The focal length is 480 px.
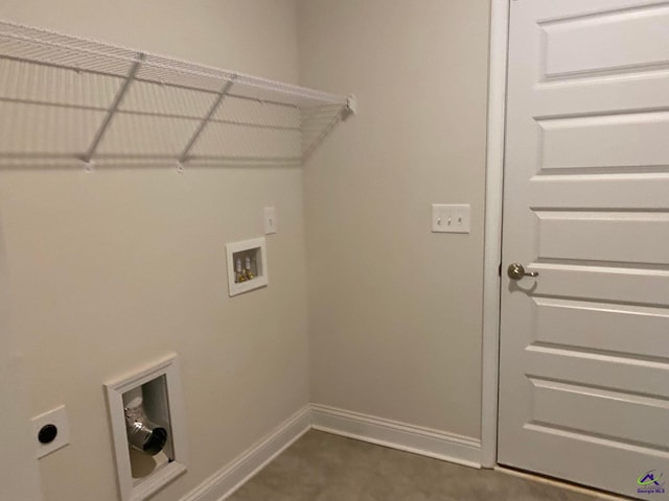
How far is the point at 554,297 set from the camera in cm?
197

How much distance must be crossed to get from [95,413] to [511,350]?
1622mm

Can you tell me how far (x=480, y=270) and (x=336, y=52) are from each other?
1.21 metres

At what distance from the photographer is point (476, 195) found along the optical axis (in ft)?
6.69

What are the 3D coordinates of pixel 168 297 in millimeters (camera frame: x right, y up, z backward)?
(-603, -173, -1737)

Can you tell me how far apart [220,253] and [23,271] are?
75 cm

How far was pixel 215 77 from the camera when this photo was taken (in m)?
1.56

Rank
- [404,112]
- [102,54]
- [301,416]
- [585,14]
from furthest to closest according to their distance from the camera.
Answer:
[301,416], [404,112], [585,14], [102,54]

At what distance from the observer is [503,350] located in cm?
208

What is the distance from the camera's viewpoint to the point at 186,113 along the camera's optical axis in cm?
177

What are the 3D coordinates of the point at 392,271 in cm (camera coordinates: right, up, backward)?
(28, -10, -227)

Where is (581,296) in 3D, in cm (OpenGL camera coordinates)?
(99, -19, -191)

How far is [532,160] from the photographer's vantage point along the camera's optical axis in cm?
191

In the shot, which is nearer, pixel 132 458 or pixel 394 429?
pixel 132 458

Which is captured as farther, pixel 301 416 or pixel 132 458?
pixel 301 416

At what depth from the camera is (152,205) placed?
165cm

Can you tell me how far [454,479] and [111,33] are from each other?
2173 millimetres

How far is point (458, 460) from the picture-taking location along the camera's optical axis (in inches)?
88.0

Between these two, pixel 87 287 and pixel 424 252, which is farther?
pixel 424 252

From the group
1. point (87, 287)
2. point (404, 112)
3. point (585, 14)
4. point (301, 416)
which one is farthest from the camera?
point (301, 416)

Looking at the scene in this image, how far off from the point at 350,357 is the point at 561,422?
1.00 m

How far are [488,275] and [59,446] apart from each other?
1.68 metres

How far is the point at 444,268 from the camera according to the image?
215 centimetres
